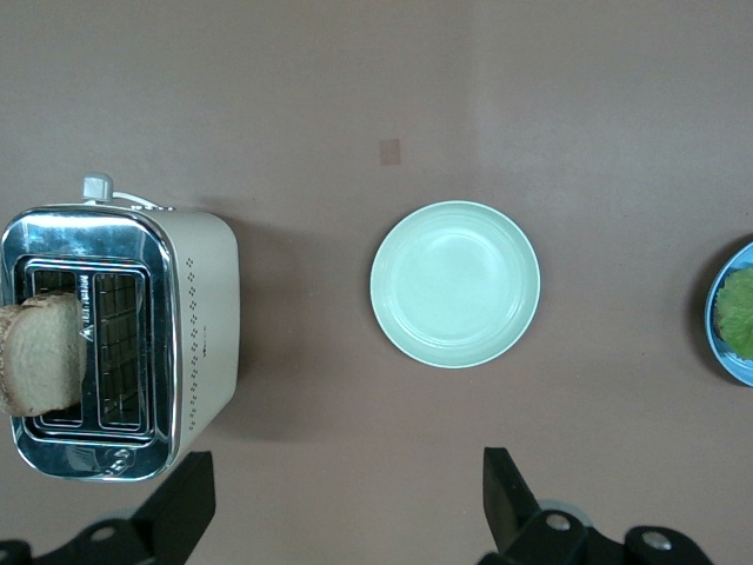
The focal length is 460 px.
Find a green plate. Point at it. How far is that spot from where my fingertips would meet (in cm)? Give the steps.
Where the fingertips would meet: pixel (351, 460), depth ≈ 16.4 cm
Green plate: pixel (455, 284), depth ≈ 55.3 cm
Ahead = object depth - fingertip depth = 55.3 - 16.4 = 38.9 cm
Right of the fingertips ≈ 10.2 cm
Down from the fingertips ≈ -6.6 cm
Distance = √(ahead² + right² + down²) = √(38.9² + 10.2² + (-6.6)²) = 40.8 cm
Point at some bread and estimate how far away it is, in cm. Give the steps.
Pixel: (46, 354)
Edge pixels: (42, 294), (42, 413)
Span in the image = 413 - 294 = 119 px
Physical span ≈ 10.0 cm
Distance from the camera = focal length × physical span / span in the image = 460 × 10.0 / 119 = 38.7 cm
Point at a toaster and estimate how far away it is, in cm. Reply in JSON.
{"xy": [119, 341], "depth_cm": 42.4}
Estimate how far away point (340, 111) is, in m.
0.532
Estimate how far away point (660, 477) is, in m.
0.590
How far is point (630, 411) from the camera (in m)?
0.578
